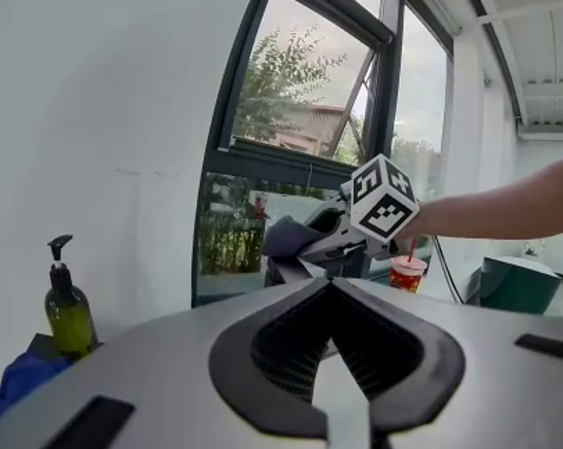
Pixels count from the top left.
[request] camera to the spot at pixel (147, 201) longer than camera to the spot at pixel (185, 290)?
[reply] No
[request] Estimate the distance between the camera and the spot at pixel (232, 187). [centimeters]
[reply] 83.6 centimetres
[request] Can you tell me whether the spot at pixel (512, 251) or the spot at pixel (336, 355) is closer to the camera?
[reply] The spot at pixel (336, 355)
[request] When you look at this photo, can you tell me which of the two, the spot at pixel (505, 146) or the spot at pixel (352, 197), is positioned farther away from the camera that took it?
[reply] The spot at pixel (505, 146)
[request] Can you estimate how far the spot at pixel (336, 355) is from the spot at pixel (232, 187) in centimeters?
[reply] 67.5 centimetres
